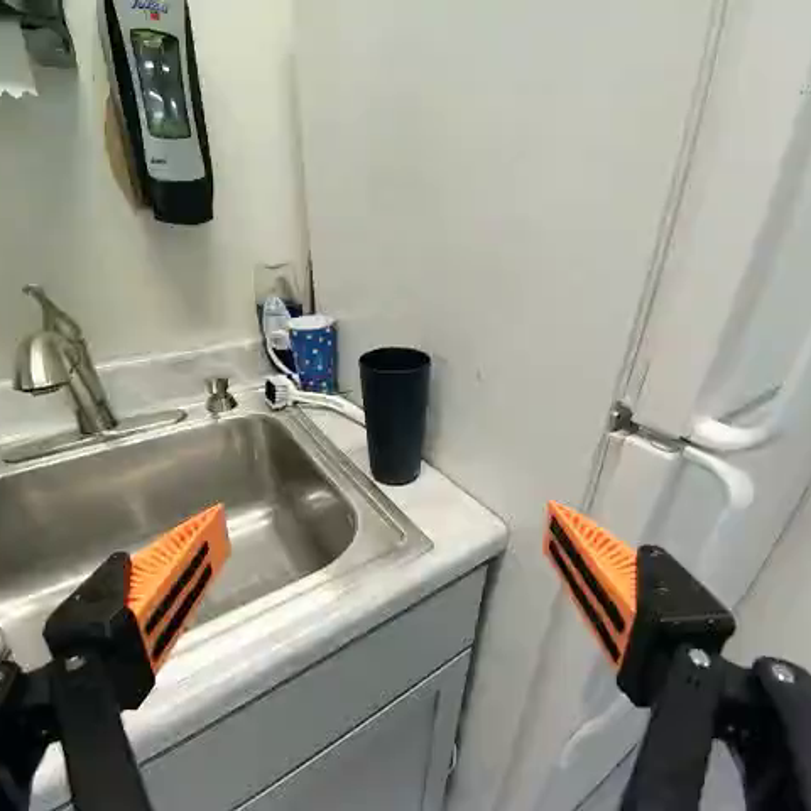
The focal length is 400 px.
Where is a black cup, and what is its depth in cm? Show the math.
Location: (397, 414)
Edges: (394, 347), (394, 485)
Apparent size = 485 - 347 = 138 px
Physical size: about 18.1 cm
Depth = focal length * physical size / apparent size = 400 * 18.1 / 138 = 52.5 cm
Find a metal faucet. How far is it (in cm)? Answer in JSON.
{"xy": [81, 386], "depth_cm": 58.0}
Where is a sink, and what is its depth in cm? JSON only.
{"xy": [164, 475], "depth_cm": 67.8}
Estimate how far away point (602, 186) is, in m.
0.292
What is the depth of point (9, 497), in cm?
57.0
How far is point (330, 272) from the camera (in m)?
0.709
